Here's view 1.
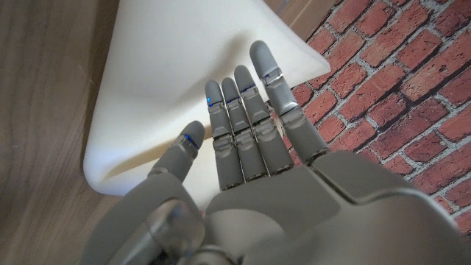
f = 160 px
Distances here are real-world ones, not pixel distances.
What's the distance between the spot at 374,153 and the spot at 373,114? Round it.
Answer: It's about 11cm.
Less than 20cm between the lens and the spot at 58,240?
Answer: No.
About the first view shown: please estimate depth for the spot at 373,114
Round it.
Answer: Its depth is about 49cm.
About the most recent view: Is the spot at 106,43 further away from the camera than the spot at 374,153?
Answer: No.
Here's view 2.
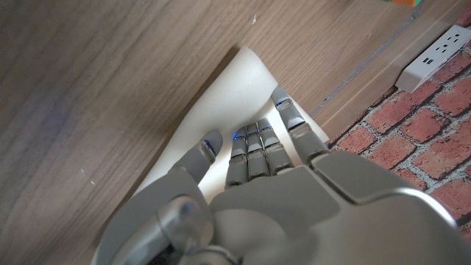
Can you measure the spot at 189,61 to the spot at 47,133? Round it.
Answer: Roughly 9cm in a straight line.
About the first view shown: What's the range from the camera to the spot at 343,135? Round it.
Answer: The spot at 343,135 sits about 52cm away.
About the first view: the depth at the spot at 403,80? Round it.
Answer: The depth is 46cm.
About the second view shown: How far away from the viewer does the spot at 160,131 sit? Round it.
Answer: It's 14cm away.
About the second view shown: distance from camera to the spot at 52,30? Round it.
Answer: It's roughly 7cm from the lens.
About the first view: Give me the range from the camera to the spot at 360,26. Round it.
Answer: Close to 49cm.
